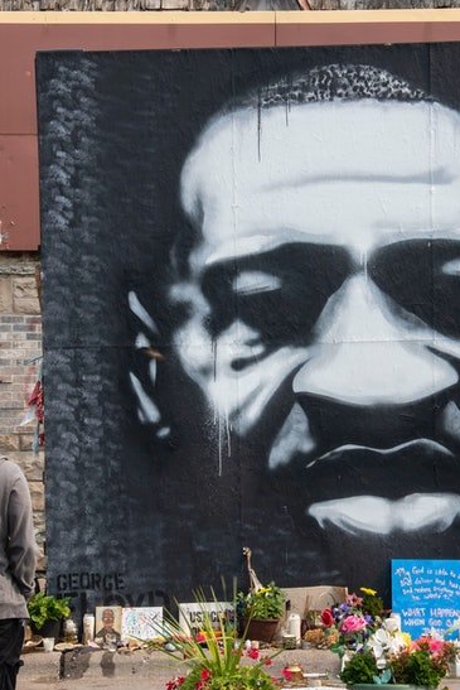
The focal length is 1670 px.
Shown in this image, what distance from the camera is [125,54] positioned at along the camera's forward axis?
1425 cm

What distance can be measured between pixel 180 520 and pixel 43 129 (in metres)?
3.52

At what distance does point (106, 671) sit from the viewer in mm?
12929

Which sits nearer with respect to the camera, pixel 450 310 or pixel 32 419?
pixel 450 310

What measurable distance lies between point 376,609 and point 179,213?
369 cm

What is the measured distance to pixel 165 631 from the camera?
44.2 feet

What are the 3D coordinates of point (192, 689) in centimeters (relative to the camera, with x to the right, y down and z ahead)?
(-20, 186, 900)

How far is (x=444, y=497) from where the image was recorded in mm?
13865

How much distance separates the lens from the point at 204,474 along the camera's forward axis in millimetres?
13992

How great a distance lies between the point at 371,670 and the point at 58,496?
5.50 metres

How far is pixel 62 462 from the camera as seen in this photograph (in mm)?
14019

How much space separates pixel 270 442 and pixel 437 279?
1.96 m

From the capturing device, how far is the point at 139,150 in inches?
559

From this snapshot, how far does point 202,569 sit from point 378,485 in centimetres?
164

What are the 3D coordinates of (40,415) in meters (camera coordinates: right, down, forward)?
(-1.69, 0.63, 14.97)

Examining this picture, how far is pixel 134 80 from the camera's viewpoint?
46.8 feet

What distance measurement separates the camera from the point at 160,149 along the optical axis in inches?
559

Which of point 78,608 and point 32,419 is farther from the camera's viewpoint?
point 32,419

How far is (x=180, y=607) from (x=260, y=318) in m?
2.51

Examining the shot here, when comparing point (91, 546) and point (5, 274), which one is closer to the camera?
point (91, 546)

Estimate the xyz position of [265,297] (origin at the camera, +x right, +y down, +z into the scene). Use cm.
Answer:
(30, -40, 1408)
